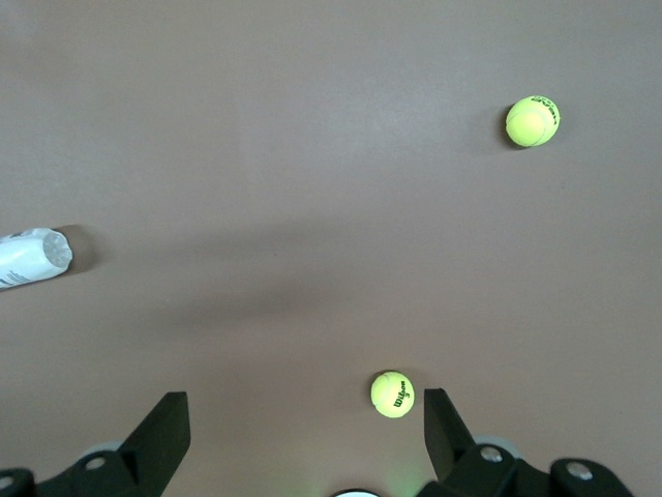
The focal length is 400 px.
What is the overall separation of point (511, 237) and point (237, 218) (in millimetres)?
418

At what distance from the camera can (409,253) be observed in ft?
2.016

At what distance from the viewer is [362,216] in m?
0.603

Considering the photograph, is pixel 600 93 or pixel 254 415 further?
pixel 254 415

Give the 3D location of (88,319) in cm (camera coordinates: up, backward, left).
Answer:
(-11.2, -64.0, 39.5)

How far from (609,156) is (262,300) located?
0.564 metres

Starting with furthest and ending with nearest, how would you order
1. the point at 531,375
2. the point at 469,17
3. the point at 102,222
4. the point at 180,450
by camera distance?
the point at 531,375 > the point at 102,222 > the point at 469,17 > the point at 180,450

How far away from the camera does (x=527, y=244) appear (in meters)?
0.611

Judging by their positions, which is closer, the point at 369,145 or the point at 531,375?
the point at 369,145

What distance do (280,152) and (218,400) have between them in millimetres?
418

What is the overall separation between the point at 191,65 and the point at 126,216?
0.243 m

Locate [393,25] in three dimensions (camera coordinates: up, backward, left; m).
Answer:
(0.309, -0.548, -0.083)

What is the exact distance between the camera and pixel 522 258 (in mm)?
615

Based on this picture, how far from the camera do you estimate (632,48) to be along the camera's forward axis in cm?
55.1

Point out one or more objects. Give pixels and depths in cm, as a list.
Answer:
- tennis can (31, 260): 55.5 cm

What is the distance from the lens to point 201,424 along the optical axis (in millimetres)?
677

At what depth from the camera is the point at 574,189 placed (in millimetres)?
593

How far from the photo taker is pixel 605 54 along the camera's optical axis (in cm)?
55.3
